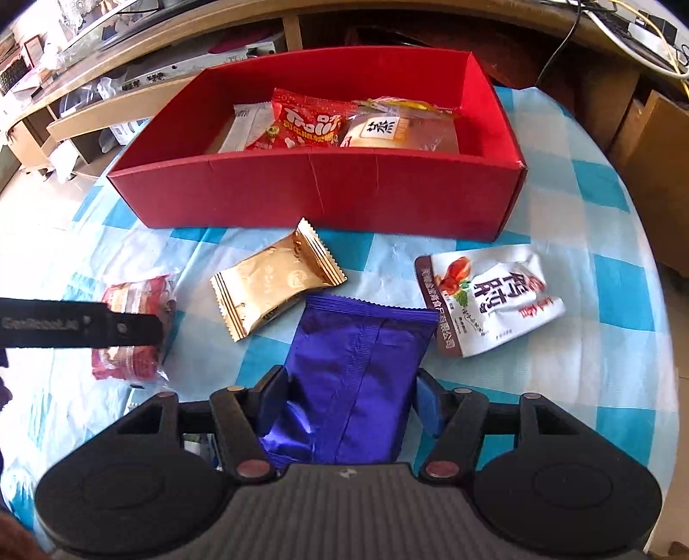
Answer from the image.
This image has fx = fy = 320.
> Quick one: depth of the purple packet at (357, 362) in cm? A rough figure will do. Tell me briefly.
Maybe 14 centimetres.
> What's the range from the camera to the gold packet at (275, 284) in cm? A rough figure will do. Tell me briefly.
Maybe 19 centimetres.
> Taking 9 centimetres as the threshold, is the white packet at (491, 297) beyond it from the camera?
Yes
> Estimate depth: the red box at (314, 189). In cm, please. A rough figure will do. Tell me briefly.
Somewhere near 18 centimetres.
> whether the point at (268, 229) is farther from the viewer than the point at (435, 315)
Yes
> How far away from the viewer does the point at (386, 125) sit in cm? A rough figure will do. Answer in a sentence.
The point at (386, 125) sits about 20 centimetres away.
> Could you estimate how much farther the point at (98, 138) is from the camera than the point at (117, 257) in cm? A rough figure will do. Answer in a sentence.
It's 35 centimetres farther away.
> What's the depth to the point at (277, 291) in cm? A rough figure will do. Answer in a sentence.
It's 19 centimetres away.
